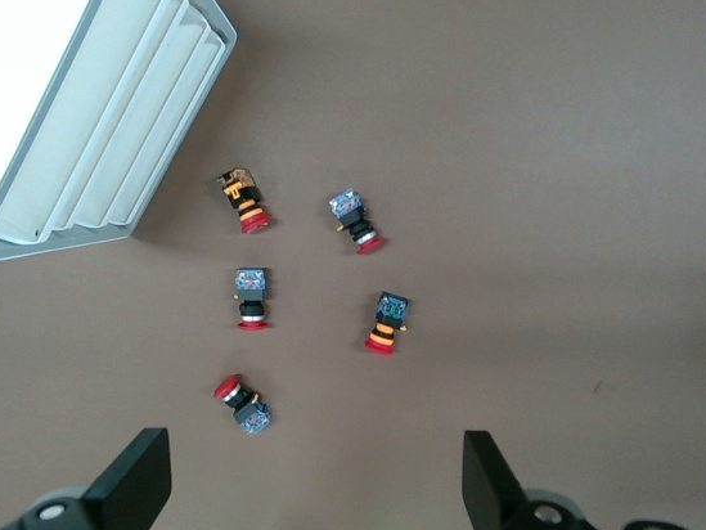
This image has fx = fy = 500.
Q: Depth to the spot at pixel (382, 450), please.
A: Roughly 684 millimeters.
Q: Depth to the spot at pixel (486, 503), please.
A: Roughly 124 millimeters.
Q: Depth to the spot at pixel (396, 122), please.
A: Roughly 625 millimeters.
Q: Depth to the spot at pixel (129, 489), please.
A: Roughly 122 millimeters.
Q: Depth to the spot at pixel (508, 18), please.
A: Roughly 610 millimeters.
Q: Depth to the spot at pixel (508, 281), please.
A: Roughly 654 millimeters.
